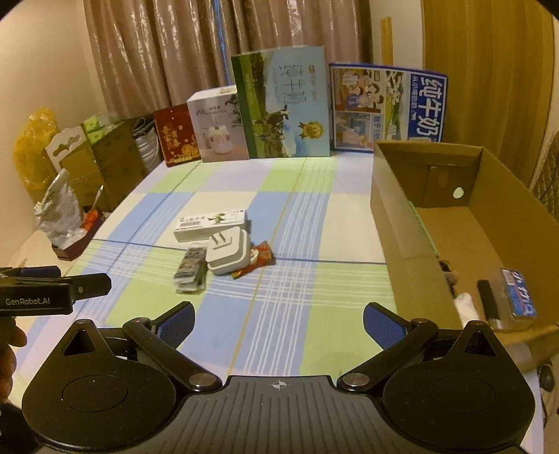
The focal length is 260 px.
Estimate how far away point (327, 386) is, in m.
0.055
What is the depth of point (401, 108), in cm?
49.9
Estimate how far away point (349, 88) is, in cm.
50.7
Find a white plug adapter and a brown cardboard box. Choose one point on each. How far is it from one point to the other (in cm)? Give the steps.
White plug adapter: pixel (227, 254), depth ≈ 35.6 cm
Brown cardboard box: pixel (111, 163), depth ≈ 107.3 cm
Gap in the image plane ≈ 86.1 cm
Depth gap = 107.3 − 35.6 = 71.7 cm
Straight-line distance = √(gap in the image plane² + depth gap²) = √(86.1² + 71.7²) = 112.0 cm
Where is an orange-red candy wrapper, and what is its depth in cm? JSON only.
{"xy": [261, 254], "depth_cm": 37.6}
